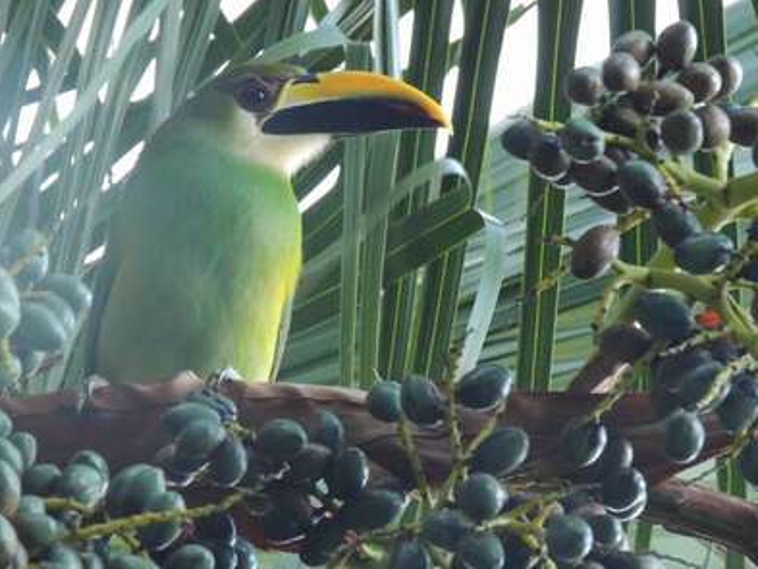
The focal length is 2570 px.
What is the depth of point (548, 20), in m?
1.492
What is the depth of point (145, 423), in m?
1.170
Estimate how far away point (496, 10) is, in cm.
149.7
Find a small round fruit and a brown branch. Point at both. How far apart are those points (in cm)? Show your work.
Small round fruit: at (664, 315), depth ≈ 113.3 cm
Brown branch: at (382, 444), depth ≈ 116.2 cm
Offset across the image ≈ 13.7 cm
Depth offset = 116.2 − 113.3 = 2.9 cm
Total distance = √(offset across the image² + depth offset²) = √(13.7² + 2.9²) = 14.0 cm
